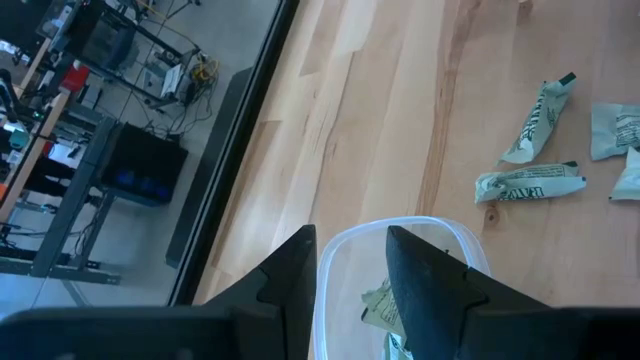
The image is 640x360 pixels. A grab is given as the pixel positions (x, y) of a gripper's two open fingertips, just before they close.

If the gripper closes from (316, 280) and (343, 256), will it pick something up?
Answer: No

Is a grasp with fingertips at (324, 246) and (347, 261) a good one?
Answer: Yes

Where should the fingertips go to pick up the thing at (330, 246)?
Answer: [[316, 263], [341, 280]]

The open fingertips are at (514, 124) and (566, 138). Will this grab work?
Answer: Yes

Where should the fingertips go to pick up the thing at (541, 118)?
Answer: [[502, 138], [566, 137]]

